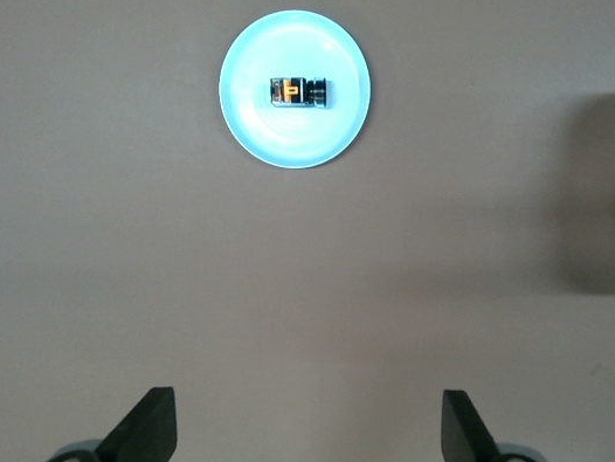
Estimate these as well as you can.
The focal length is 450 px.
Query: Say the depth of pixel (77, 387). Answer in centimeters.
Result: 67.8 centimeters
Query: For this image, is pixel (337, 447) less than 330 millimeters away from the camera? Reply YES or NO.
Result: NO
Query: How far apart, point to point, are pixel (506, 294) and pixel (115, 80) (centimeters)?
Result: 58.2 centimeters
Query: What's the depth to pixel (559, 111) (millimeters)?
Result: 543 millimeters
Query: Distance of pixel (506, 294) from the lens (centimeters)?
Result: 58.7 centimeters
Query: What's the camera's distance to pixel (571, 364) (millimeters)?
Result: 592 millimeters
